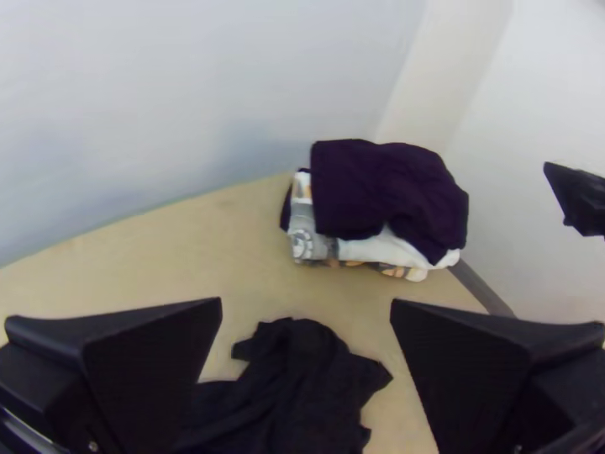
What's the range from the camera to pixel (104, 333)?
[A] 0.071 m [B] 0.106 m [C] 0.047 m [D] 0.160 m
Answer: [C] 0.047 m
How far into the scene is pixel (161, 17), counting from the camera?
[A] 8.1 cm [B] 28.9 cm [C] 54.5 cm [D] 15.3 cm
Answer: [B] 28.9 cm
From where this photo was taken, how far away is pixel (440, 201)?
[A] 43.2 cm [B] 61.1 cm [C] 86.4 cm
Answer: [A] 43.2 cm
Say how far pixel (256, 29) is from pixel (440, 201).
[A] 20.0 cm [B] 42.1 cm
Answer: [B] 42.1 cm
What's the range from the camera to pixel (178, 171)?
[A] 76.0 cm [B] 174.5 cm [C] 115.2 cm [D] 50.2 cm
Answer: [D] 50.2 cm
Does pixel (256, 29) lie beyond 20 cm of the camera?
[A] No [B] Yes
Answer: [B] Yes
